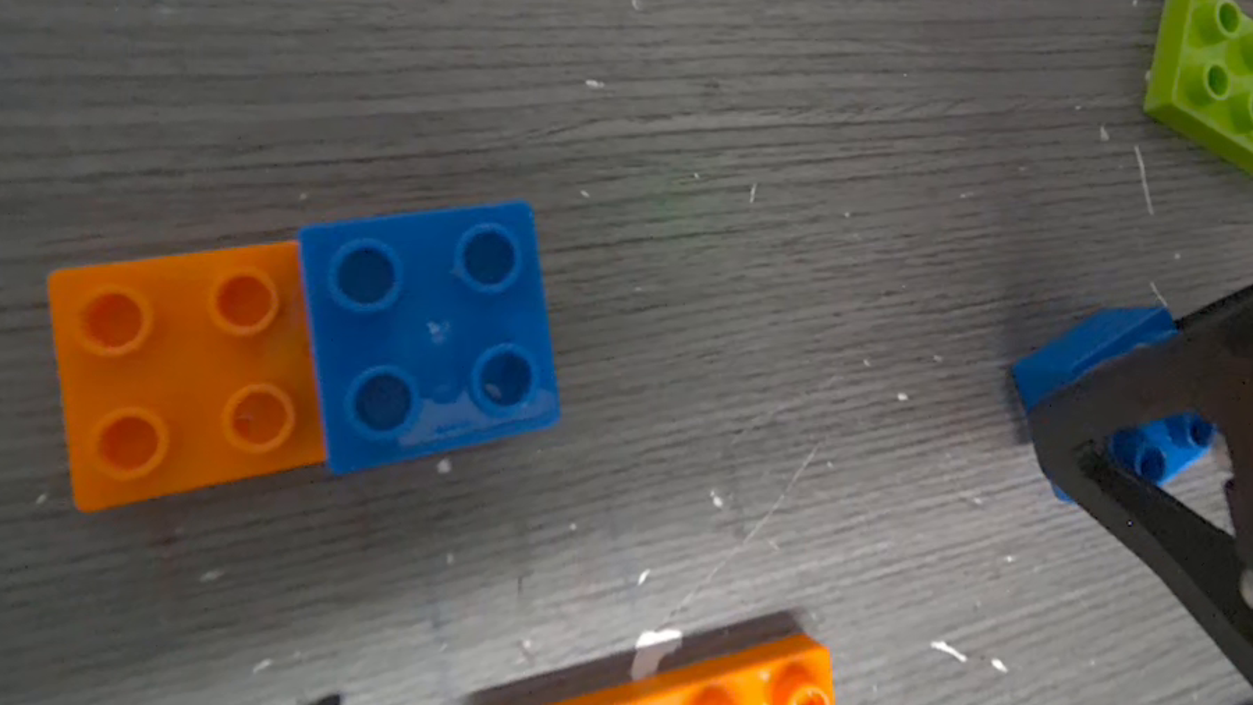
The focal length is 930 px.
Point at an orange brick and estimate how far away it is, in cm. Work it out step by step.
Pixel: (176, 333)
Opposite edges: (172, 257), (201, 486)
Size in pixels = √((201 − 172)² + (486 − 257)²) = 231 px
Actual size ≈ 3.1 cm
Depth = focal length × actual size ÷ size in pixels = 930 × 3.1 ÷ 231 = 12.5 cm
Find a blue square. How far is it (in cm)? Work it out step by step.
Pixel: (418, 287)
Opposite edges: (313, 351), (547, 319)
Size in pixels = √((547 − 313)² + (351 − 319)²) = 236 px
Actual size ≈ 3.1 cm
Depth = focal length × actual size ÷ size in pixels = 930 × 3.1 ÷ 236 = 12.2 cm
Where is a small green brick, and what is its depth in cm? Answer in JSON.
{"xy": [1243, 95], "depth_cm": 23.0}
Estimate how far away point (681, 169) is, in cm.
18.1
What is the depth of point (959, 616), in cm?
19.9
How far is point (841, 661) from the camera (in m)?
0.186
